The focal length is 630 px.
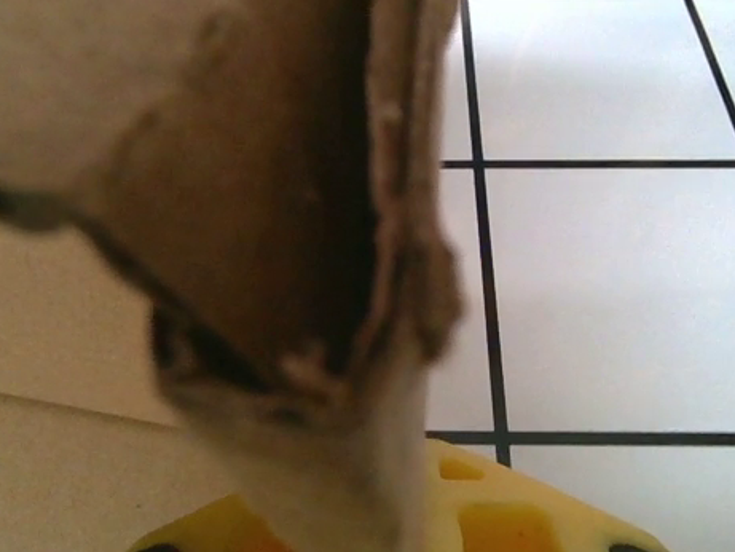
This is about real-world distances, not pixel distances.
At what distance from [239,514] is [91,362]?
12.5 cm

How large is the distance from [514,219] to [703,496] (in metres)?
0.100

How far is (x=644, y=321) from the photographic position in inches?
7.68

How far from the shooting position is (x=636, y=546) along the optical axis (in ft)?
0.208

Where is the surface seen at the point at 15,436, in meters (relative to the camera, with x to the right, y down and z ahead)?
(-0.100, 0.045, 0.181)

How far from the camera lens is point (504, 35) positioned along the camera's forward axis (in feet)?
0.867

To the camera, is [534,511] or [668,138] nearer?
[534,511]

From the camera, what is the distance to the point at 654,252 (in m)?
0.207

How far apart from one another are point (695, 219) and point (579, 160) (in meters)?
0.045

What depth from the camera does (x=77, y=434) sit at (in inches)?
7.08

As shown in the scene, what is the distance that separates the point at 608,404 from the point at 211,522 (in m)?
0.142

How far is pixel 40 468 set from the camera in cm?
17.7

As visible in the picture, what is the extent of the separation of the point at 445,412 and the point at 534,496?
111 millimetres

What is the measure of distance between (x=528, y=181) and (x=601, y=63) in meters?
0.072

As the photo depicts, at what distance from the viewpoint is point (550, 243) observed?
21.1cm

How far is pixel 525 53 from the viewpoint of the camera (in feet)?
0.846

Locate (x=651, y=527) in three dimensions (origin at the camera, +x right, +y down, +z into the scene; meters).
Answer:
(0.074, 0.066, 0.165)

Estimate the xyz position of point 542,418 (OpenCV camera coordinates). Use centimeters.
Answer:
(5.0, 4.1, 18.1)

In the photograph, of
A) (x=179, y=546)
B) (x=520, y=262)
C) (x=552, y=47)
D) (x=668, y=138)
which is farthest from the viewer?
(x=552, y=47)

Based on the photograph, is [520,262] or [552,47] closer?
[520,262]

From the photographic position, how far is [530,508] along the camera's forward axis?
0.233 feet

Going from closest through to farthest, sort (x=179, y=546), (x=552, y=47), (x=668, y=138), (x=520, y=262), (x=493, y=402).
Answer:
(x=179, y=546)
(x=493, y=402)
(x=520, y=262)
(x=668, y=138)
(x=552, y=47)

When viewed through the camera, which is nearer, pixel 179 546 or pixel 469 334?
pixel 179 546
